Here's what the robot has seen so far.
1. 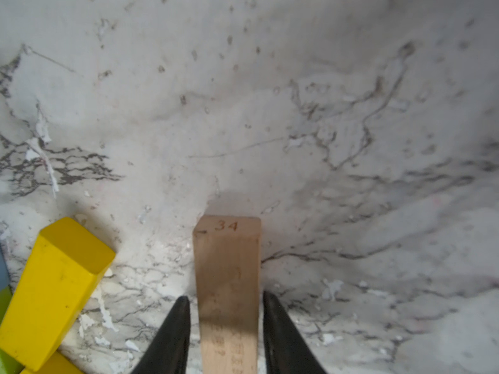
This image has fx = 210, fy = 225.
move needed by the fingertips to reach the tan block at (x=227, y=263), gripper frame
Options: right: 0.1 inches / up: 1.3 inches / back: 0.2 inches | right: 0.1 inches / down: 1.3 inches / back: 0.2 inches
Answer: right: 0.1 inches / up: 1.3 inches / back: 0.2 inches
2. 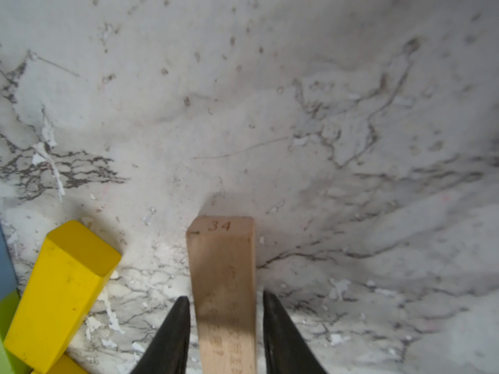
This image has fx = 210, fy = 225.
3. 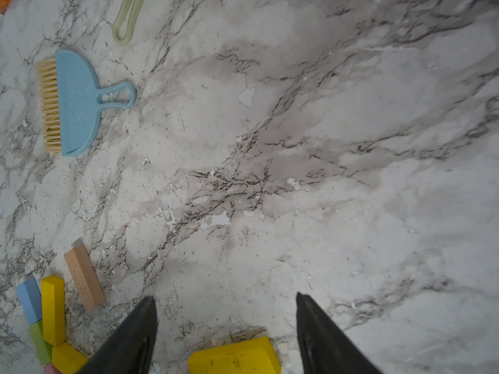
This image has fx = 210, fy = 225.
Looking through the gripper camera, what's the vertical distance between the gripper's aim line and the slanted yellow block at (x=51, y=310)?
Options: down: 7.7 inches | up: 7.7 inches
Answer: down: 7.7 inches
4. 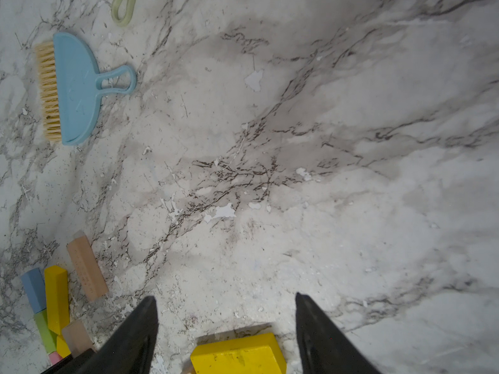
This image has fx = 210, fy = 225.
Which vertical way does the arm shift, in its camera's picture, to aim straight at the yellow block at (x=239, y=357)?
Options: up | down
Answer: down
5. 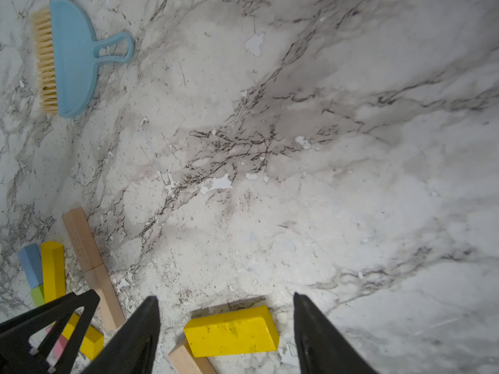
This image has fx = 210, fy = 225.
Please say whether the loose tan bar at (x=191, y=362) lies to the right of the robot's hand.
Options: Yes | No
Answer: No
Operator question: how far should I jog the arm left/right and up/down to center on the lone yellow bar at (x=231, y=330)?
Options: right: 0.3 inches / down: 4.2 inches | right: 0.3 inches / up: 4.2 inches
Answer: right: 0.3 inches / down: 4.2 inches
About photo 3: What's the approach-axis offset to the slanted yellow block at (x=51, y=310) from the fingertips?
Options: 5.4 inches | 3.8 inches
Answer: 5.4 inches
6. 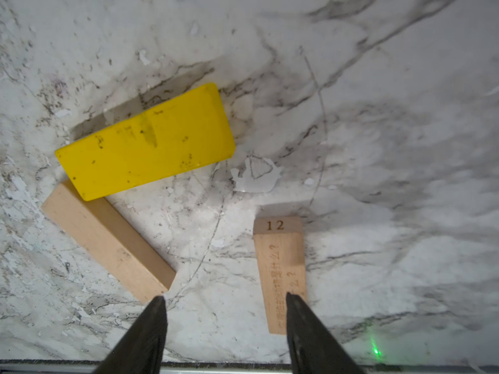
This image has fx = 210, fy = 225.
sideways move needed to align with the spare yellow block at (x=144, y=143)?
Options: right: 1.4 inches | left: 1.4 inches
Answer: left: 1.4 inches
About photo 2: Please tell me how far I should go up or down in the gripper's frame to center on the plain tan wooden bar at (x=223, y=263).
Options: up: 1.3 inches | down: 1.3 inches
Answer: up: 1.3 inches
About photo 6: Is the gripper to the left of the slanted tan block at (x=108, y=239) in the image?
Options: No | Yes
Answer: No
